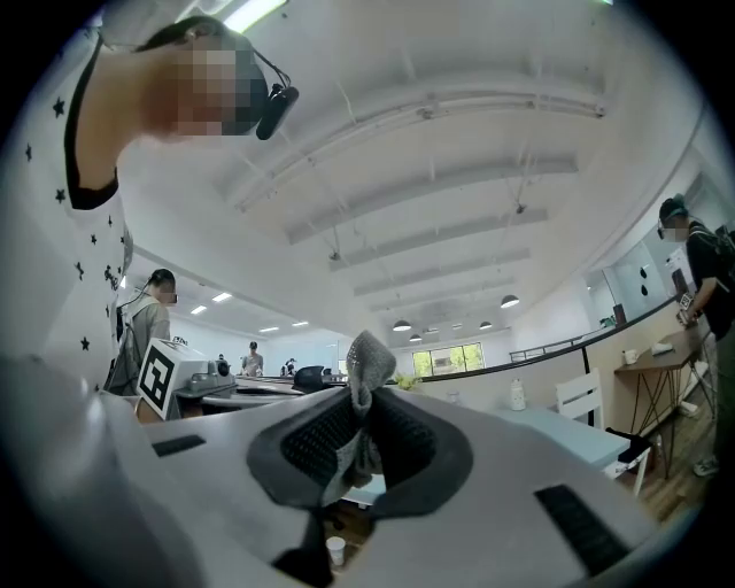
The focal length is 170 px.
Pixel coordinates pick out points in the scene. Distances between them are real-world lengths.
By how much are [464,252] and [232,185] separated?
497.1 centimetres

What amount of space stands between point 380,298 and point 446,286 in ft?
7.33

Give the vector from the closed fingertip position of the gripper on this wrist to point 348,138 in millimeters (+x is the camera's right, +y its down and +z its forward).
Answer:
(-222, -1839, 1406)

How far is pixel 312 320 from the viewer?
3752mm

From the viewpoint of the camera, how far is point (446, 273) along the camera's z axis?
4.73m

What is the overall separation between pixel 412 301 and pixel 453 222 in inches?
128.02

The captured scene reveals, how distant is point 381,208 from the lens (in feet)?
8.64

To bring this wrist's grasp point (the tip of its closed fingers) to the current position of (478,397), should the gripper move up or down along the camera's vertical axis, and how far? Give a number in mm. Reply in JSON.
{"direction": "down", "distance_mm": 574}

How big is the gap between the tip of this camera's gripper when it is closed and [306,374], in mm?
1331

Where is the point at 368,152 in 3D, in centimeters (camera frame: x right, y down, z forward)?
(-1.4, -193.9, 188.7)

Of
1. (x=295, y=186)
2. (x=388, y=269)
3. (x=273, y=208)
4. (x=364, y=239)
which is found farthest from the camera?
(x=388, y=269)

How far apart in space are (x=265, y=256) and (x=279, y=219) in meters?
0.69

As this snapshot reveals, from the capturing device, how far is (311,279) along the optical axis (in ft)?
12.53

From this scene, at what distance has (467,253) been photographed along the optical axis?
4.16m

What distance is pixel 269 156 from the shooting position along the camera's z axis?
4.999 ft

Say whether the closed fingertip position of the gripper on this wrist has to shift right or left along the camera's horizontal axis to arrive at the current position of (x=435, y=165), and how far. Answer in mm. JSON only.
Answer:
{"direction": "right", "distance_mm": 993}

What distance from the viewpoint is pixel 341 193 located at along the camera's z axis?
97.24 inches

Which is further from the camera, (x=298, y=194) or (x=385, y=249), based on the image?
(x=385, y=249)

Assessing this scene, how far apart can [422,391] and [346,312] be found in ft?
13.07

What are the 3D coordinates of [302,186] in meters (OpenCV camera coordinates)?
(-0.968, -1.633, 2.172)

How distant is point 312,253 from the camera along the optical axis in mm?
3561

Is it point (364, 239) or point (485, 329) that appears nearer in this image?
point (364, 239)

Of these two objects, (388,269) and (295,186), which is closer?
(295,186)

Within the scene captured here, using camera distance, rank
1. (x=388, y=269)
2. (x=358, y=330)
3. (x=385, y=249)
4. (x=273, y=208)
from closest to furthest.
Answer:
(x=273, y=208)
(x=385, y=249)
(x=388, y=269)
(x=358, y=330)

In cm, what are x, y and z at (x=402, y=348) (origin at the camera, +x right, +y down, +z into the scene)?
(124.9, 186.9, 627.6)

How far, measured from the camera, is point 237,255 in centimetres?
228.7

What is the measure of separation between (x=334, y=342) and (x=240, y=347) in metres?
3.46
